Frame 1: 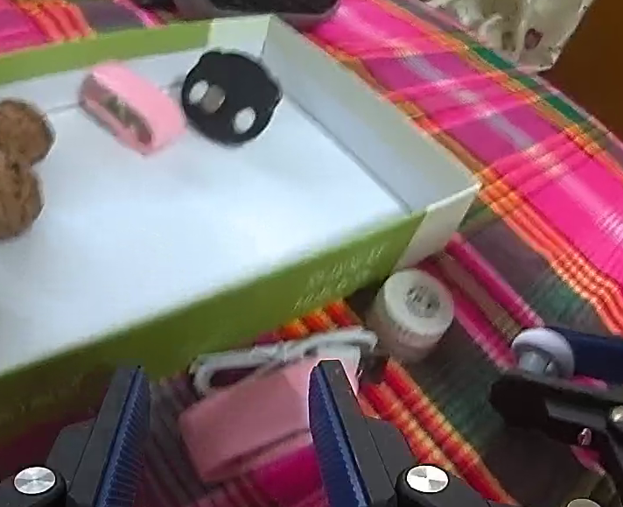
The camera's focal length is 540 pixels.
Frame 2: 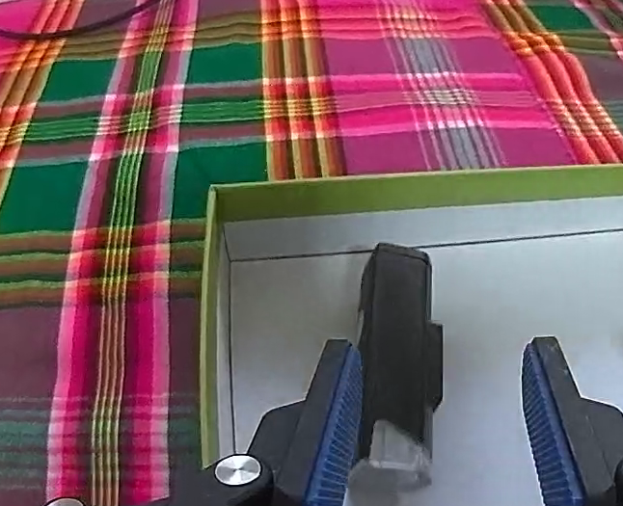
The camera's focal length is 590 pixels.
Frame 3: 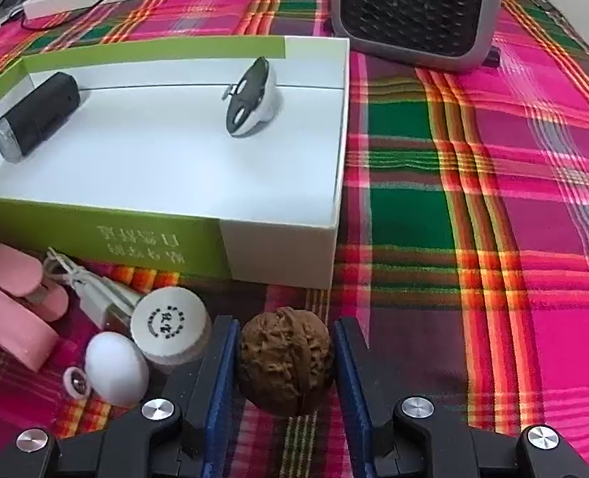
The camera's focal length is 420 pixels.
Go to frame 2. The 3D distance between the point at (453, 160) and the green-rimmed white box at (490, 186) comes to 50 mm.
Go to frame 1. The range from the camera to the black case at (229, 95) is 224 mm.
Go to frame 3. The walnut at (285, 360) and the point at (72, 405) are 86 mm apart.
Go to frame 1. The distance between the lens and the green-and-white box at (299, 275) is 153 mm.
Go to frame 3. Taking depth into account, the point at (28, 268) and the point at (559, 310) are 212 mm apart.
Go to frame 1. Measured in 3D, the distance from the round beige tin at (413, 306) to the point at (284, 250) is 54 mm.
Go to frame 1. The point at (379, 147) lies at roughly 237 mm from the camera.
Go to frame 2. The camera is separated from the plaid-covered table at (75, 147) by 236 mm.
